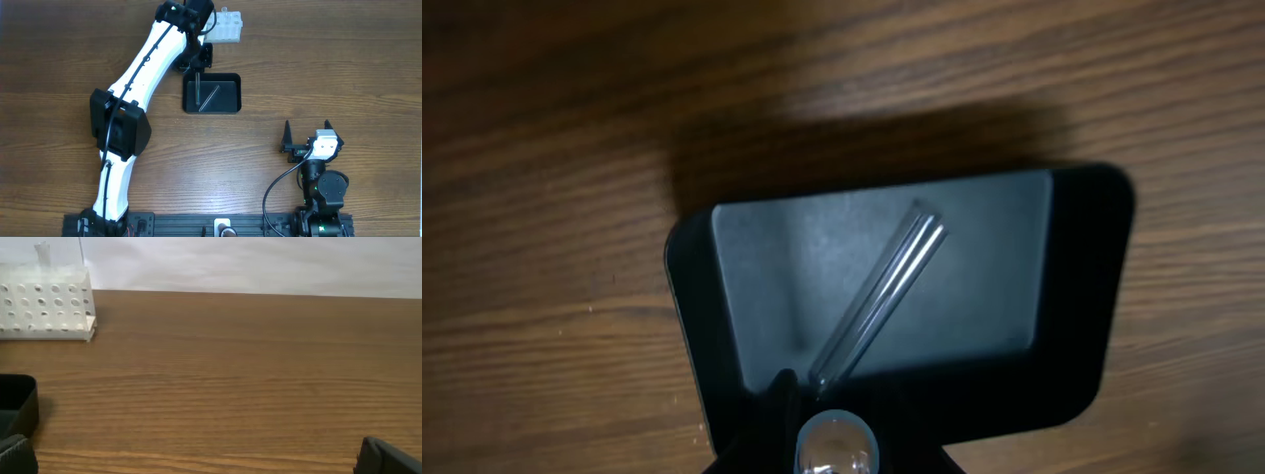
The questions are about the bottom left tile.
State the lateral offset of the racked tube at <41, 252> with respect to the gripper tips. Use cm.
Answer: 22.8 cm to the left.
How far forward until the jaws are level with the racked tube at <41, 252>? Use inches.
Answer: 14.1 in.
